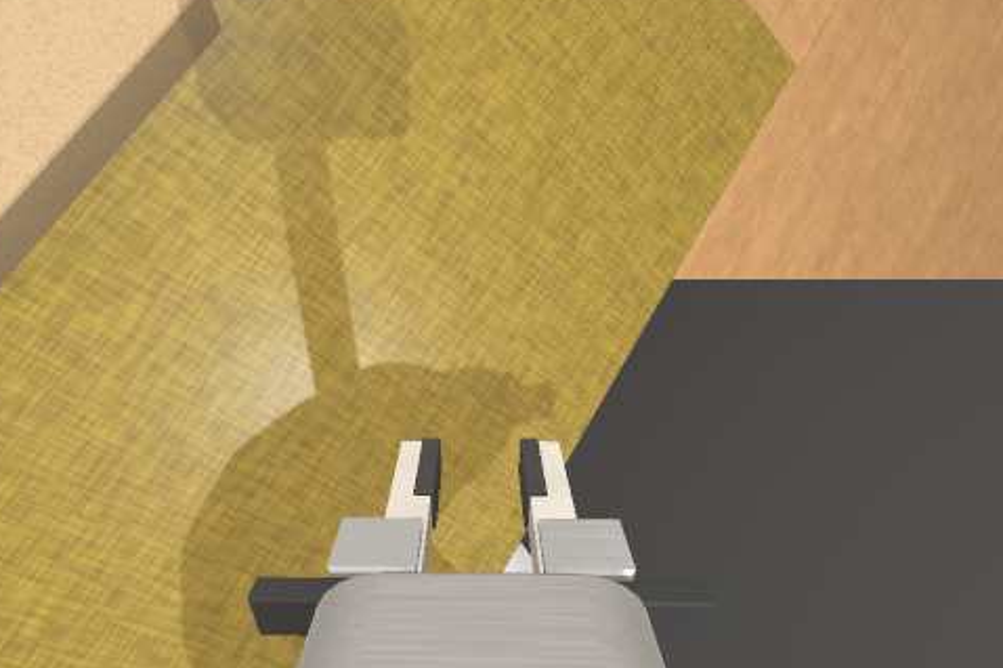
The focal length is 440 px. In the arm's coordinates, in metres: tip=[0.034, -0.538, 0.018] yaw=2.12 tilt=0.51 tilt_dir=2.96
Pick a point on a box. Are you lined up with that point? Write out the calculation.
Box: at (43, 68)
Going straight down, the gripper lands at: (446, 418)
Offset right in the image ≈ -0.126 m
Offset up in the image ≈ 0.123 m
Image right, in the arm's axes = (cos(yaw), sin(yaw)) = (cos(2.12), sin(2.12)) = (-0.522, 0.853)
Image up, in the arm's axes = (-sin(yaw), cos(yaw)) = (-0.853, -0.522)
Move = offset right × image right + offset up × image up = -0.126 × (-0.522, 0.853) + 0.123 × (-0.853, -0.522) = (-0.039, -0.172) m
Goal = tip + move = (0.034, -0.538) + (-0.039, -0.172) = (-0.005, -0.710) m
Length of the move = √((-0.039)² + (-0.172)²) = 0.176 m
Lined up (within 0.02 m)? 0.176 ≥ 0.02, so no
